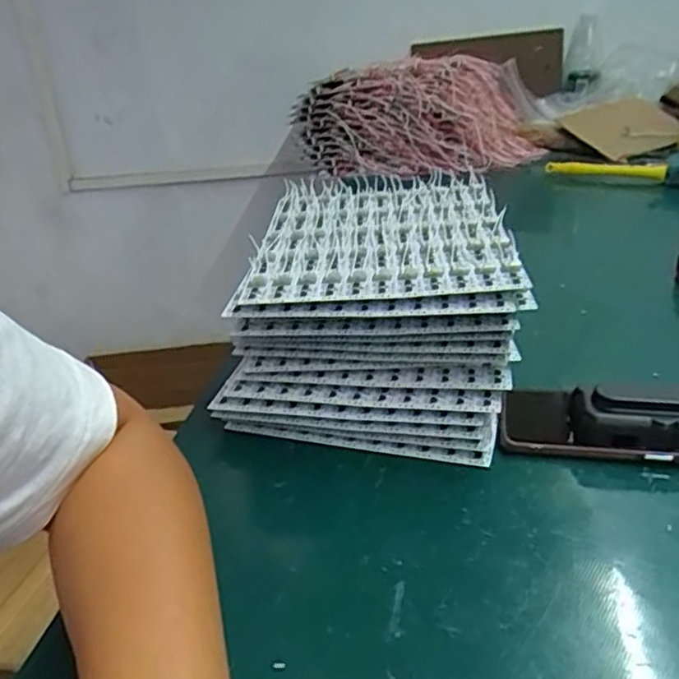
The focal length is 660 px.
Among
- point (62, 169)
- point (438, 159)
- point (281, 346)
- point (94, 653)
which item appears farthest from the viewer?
point (62, 169)

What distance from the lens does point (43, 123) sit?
4.990 feet

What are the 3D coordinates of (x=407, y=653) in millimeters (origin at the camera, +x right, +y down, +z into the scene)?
(33, 153, 320)

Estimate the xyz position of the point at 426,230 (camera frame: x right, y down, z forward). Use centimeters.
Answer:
(7.1, -8.9, 53.3)

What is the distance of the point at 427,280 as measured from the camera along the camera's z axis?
17.87 inches

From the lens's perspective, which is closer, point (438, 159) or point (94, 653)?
point (94, 653)

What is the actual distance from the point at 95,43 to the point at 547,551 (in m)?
1.433

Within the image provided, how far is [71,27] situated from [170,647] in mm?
1476

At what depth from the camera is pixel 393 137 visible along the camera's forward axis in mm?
1144

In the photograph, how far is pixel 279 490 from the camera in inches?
17.24

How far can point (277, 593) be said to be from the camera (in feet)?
1.172

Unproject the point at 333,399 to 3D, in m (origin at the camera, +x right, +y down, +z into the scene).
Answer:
(-0.004, 0.043, 0.468)

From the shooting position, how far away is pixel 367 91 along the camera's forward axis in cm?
113.4

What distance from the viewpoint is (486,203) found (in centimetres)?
57.1

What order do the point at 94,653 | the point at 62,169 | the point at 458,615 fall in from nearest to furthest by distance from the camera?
1. the point at 94,653
2. the point at 458,615
3. the point at 62,169

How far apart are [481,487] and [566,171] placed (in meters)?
0.746

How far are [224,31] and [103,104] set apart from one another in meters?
0.352

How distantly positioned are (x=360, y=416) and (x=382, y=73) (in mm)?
883

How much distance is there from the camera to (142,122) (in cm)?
146.0

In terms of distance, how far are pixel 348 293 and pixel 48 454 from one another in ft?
0.738

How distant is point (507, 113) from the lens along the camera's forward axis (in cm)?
119.6

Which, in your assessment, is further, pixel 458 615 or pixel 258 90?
pixel 258 90

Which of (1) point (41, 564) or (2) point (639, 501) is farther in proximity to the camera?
(1) point (41, 564)
